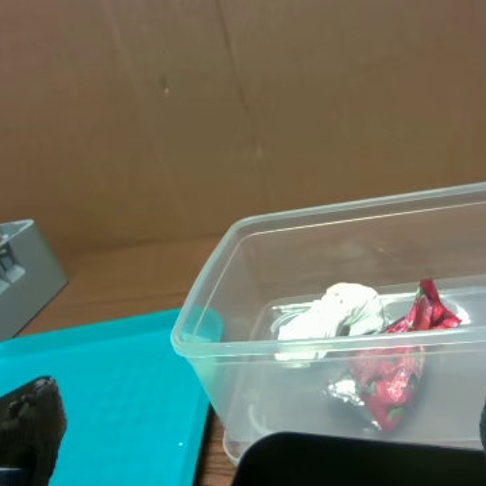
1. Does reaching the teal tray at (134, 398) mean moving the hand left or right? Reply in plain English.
Left, that's it.
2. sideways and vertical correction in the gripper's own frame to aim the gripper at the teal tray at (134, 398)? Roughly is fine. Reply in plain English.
It's 122 mm left and 216 mm down.
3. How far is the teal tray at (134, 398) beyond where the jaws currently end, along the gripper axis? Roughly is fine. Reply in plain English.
Estimated 221 mm.
